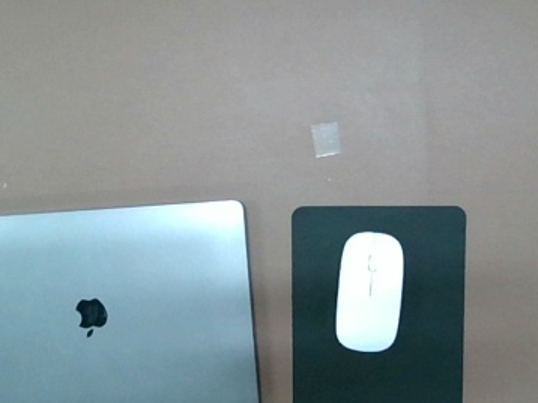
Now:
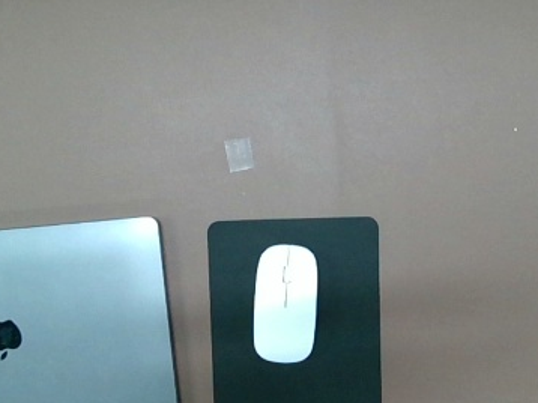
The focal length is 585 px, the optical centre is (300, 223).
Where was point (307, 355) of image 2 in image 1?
[389, 345]
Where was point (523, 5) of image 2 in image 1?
out of view
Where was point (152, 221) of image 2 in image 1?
[237, 205]
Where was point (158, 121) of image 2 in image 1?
[245, 104]
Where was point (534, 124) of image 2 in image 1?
out of view
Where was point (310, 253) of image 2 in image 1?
[396, 241]
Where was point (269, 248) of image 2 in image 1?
[354, 235]
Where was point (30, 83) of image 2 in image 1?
[120, 65]
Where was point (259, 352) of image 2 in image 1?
[340, 340]
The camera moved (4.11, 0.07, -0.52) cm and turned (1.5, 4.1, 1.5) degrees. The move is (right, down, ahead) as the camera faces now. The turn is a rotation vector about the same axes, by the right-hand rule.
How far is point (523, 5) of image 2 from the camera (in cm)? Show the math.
Same point in image 1: out of view, so can't triangulate
Depth ~ 55.0 cm
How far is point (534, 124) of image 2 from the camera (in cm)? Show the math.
Same point in image 1: out of view, so can't triangulate
Depth ~ 55.6 cm
